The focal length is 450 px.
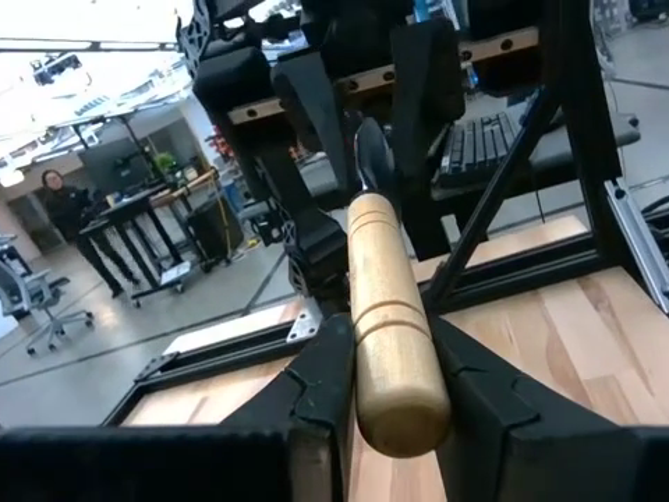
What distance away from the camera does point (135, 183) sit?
448.9cm

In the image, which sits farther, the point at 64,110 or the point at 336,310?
the point at 64,110

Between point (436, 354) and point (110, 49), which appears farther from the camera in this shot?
point (110, 49)

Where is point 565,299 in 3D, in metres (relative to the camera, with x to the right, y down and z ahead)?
(0.261, 0.054, 0.499)

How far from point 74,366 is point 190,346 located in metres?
3.47

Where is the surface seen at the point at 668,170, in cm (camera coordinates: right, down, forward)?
(180.4, -43.3, 236.3)

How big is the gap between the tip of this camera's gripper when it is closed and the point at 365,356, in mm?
26

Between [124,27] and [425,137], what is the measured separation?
541.6 centimetres

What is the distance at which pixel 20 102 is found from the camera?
4.66 meters

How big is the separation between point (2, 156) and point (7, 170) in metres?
0.15

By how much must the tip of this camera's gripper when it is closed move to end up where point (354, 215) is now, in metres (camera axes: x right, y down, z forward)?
(-0.007, -0.031, 0.033)

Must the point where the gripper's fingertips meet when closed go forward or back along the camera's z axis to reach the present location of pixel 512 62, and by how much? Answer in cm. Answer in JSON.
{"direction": "forward", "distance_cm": 12.4}

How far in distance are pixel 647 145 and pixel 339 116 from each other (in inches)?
128.56

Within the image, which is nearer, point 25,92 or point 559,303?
point 559,303

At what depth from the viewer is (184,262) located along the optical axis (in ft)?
15.05

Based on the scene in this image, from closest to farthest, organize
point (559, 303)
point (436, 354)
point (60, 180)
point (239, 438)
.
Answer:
point (239, 438), point (436, 354), point (559, 303), point (60, 180)

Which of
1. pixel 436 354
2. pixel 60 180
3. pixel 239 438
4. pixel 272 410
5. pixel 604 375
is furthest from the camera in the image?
pixel 60 180

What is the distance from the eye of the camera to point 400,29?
0.21 metres

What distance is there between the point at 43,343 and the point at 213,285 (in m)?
1.91

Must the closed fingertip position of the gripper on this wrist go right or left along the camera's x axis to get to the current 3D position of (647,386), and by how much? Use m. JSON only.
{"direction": "right", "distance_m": 0.241}

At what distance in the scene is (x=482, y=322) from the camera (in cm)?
52.8

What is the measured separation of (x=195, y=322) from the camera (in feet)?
11.37

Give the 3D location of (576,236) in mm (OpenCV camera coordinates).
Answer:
(312, -19, 570)

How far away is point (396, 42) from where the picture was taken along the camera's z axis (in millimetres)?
208

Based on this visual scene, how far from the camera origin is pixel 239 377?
0.66 metres

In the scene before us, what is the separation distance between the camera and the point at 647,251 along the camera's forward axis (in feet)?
1.45

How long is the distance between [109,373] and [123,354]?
210 mm
